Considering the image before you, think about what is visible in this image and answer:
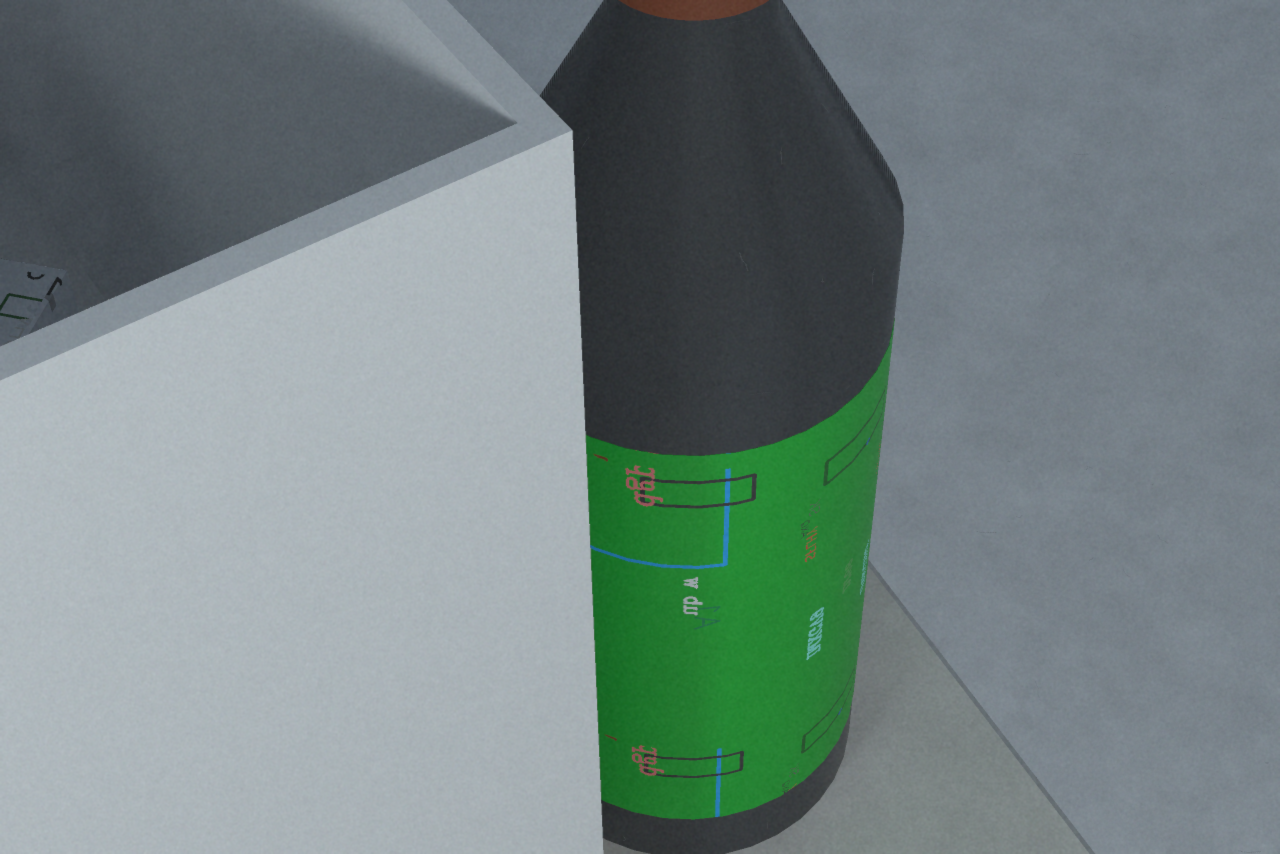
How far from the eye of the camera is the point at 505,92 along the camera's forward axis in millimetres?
272

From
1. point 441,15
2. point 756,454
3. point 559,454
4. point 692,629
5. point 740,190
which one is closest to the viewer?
point 441,15

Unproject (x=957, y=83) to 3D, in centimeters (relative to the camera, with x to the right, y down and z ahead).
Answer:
(26.0, -28.2, 181.9)

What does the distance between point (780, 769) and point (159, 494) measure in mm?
198

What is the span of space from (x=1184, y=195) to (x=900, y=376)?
30.2cm

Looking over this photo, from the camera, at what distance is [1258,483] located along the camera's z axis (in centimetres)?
153.6

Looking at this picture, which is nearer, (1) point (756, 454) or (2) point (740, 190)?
(2) point (740, 190)

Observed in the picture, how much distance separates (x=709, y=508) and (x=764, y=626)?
38 millimetres

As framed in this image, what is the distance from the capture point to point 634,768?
1.407 feet

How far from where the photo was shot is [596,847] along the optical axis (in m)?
0.392

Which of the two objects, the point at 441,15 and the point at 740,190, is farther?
the point at 740,190

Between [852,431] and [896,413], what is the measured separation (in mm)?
1220

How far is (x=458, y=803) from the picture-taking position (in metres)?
0.355

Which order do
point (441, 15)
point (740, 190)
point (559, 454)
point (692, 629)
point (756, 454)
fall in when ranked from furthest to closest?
1. point (692, 629)
2. point (756, 454)
3. point (740, 190)
4. point (559, 454)
5. point (441, 15)

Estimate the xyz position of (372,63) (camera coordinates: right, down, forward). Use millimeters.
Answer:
(-37, -50, 304)

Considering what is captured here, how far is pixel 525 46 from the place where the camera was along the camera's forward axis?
1856 mm

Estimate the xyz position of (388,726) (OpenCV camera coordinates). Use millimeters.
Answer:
(-37, 44, 329)

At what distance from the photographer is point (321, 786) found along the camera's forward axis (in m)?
0.329

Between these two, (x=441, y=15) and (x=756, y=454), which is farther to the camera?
(x=756, y=454)

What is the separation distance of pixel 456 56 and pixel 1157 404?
1.367 metres

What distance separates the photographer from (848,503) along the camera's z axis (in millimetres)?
386

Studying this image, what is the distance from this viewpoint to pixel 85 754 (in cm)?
29.2

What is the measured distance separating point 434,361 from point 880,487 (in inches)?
50.09
